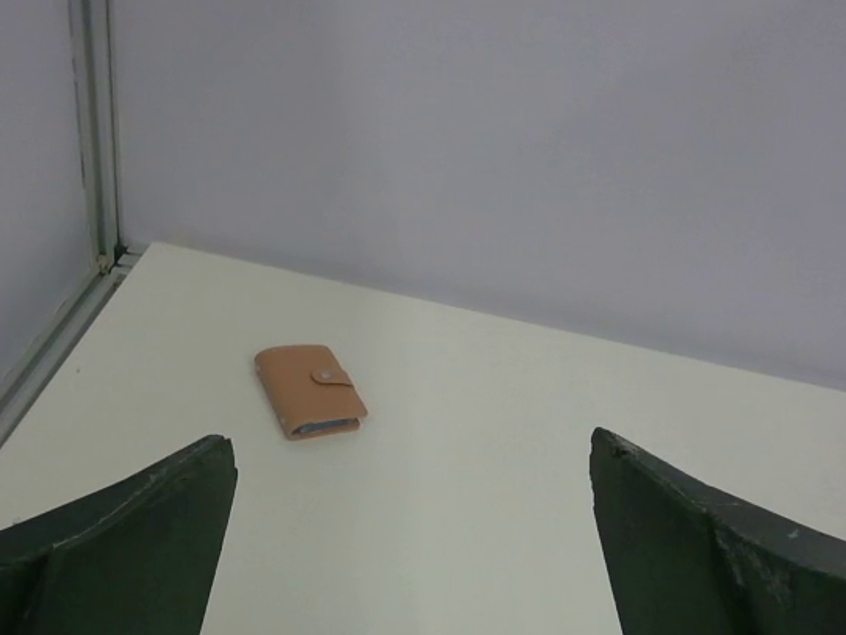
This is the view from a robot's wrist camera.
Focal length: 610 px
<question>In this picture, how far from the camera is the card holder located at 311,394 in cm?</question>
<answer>approx. 56.0 cm</answer>
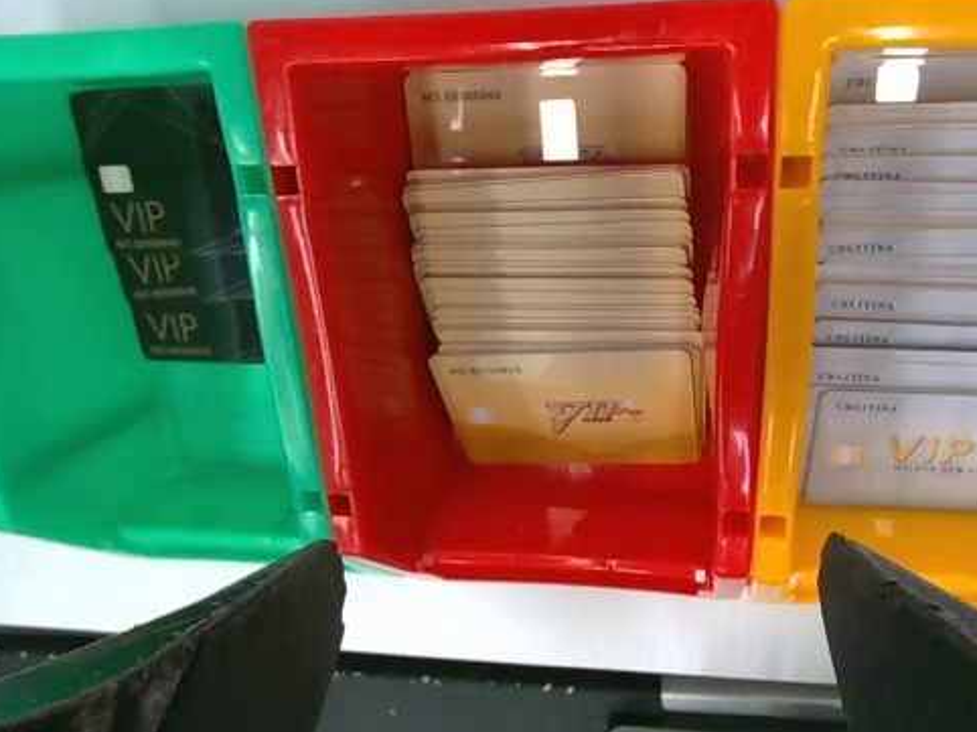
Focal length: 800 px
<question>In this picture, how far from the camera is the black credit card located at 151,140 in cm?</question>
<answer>approx. 26.4 cm</answer>
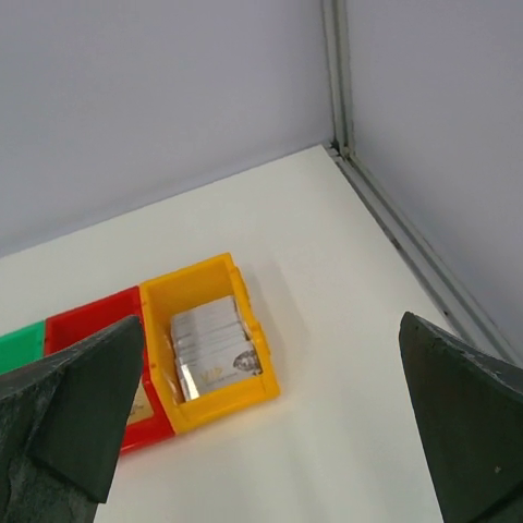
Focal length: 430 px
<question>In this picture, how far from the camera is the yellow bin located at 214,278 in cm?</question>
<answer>approx. 54.5 cm</answer>
